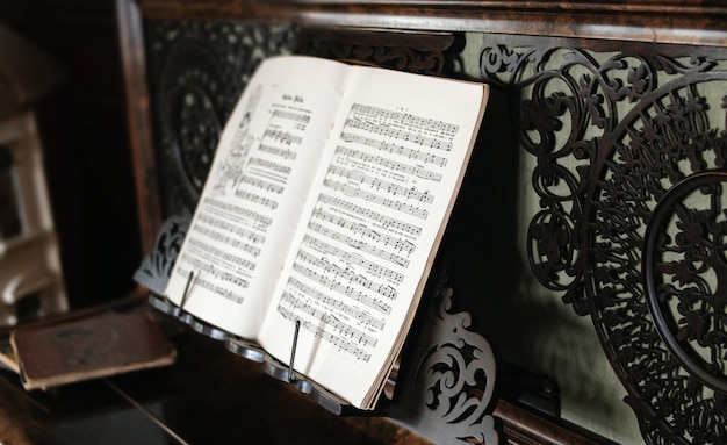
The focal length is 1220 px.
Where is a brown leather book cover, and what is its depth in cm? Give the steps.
Pixel: (90, 349)
Opposite edges: (16, 357), (167, 339)
Apparent size = sqrt((167 - 16)^2 + (357 - 339)^2) = 152 px
Physical size: about 16.1 cm
Distance from the camera = focal length * physical size / apparent size = 1220 * 16.1 / 152 = 129.2 cm
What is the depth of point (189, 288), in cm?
124.3
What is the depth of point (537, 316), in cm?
112.0
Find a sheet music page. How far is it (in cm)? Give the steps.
Pixel: (372, 227)
Opposite edges: (318, 380), (425, 78)
Apparent size = sqrt((425 - 318)^2 + (380 - 78)^2) = 320 px
Physical size: about 28.6 cm
Distance from the camera = focal length * physical size / apparent size = 1220 * 28.6 / 320 = 109.0 cm
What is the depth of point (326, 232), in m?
1.125
